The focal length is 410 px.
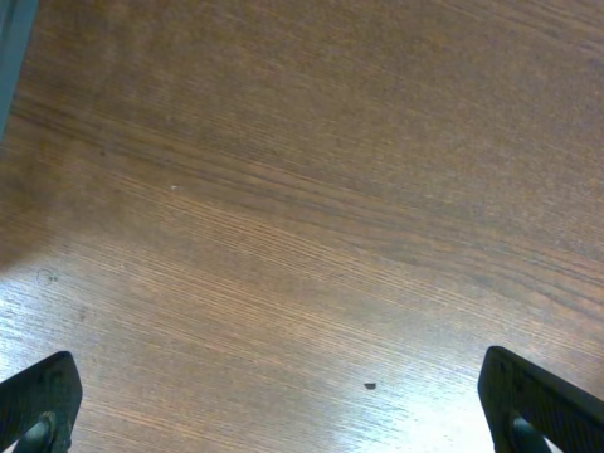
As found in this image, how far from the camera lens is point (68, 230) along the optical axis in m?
0.270

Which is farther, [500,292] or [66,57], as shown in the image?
[500,292]

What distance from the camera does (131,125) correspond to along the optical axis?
267 millimetres

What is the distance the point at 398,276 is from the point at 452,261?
40 mm

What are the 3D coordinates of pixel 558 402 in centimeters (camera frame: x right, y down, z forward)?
(4.4, 3.0, 7.2)

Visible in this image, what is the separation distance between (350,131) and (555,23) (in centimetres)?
15.8

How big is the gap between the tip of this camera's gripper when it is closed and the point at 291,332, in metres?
0.198

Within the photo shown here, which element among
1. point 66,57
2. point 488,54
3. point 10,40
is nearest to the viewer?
point 10,40

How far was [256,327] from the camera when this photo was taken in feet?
0.940

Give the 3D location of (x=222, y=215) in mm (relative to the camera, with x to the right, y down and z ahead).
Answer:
(-55, -7, 277)

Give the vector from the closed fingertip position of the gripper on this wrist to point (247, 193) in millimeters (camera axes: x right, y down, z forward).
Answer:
(-32, -57, 182)

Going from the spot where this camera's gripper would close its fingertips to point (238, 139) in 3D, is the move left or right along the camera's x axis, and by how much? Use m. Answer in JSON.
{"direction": "left", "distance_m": 0.038}

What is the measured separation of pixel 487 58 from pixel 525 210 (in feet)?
0.356

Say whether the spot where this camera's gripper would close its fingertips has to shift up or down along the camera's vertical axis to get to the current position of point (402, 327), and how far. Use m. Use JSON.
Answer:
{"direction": "down", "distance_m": 0.038}

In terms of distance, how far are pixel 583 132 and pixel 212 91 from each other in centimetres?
25.9

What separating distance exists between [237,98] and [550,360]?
0.961 ft

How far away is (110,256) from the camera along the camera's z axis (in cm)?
27.4

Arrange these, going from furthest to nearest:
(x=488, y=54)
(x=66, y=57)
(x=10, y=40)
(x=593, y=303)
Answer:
1. (x=593, y=303)
2. (x=488, y=54)
3. (x=66, y=57)
4. (x=10, y=40)

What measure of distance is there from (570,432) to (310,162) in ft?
0.745

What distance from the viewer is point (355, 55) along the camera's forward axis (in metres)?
0.275

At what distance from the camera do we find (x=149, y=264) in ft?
0.907

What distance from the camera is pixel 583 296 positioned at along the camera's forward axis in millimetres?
303

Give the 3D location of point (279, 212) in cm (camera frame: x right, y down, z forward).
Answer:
(-1.5, -1.0, 28.0)

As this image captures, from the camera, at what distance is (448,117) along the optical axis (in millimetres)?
284

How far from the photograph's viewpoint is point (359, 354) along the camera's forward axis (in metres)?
0.294

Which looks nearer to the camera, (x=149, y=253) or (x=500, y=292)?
(x=149, y=253)
